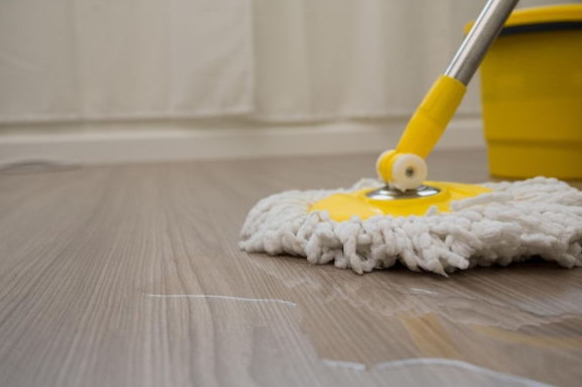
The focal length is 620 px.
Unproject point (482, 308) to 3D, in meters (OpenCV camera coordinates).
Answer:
(0.14, 0.08, 0.45)

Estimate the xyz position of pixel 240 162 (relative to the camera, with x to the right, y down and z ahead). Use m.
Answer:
(-0.15, -0.09, 1.86)

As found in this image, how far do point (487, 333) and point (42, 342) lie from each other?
0.29 meters

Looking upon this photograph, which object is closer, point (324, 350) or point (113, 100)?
point (324, 350)

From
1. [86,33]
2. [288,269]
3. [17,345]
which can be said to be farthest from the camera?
[86,33]

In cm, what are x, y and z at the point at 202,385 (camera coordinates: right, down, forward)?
(-5, 10, 34)

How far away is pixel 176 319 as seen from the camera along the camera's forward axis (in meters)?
0.45

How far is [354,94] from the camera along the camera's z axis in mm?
2037

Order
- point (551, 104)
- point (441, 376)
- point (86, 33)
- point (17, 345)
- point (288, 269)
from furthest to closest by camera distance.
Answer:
point (86, 33) > point (551, 104) > point (288, 269) > point (17, 345) > point (441, 376)

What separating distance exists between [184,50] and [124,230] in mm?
1166

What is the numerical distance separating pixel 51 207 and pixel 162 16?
98cm

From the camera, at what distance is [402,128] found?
2135mm

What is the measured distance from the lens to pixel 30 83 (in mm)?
1855

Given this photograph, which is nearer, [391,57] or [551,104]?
[551,104]

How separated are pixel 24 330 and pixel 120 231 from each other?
0.41m

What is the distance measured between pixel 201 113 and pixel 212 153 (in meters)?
0.14

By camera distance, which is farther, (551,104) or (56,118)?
(56,118)

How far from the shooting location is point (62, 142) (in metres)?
1.93

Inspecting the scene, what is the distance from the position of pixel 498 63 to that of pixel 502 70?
0.02m

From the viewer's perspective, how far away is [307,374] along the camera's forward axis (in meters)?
0.35

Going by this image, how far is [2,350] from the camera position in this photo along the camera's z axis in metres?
0.40

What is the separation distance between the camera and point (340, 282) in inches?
21.2

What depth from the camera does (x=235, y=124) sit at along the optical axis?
204cm
